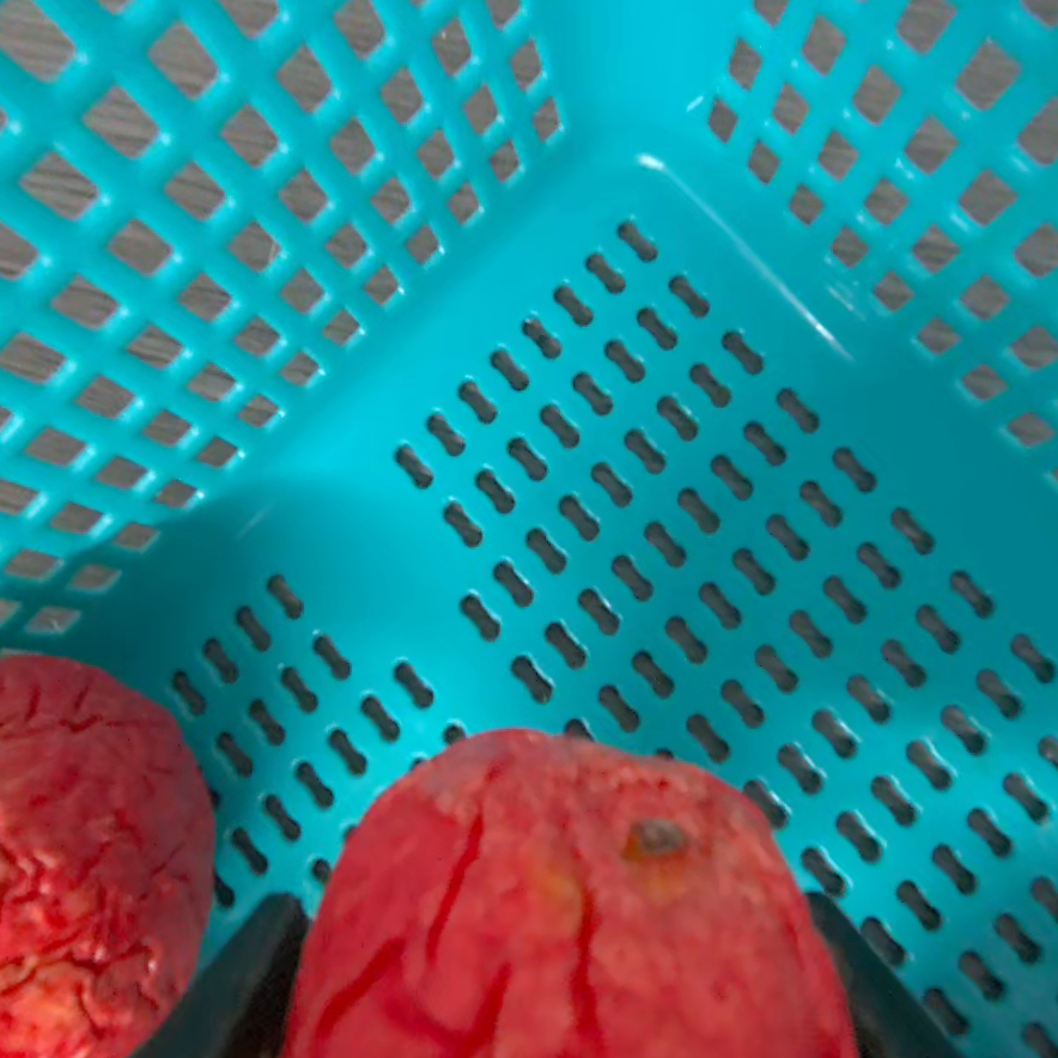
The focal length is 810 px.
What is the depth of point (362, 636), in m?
0.160
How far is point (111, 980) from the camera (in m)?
0.116
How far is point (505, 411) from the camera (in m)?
0.161
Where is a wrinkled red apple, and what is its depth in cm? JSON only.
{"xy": [557, 992], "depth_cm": 6.6}
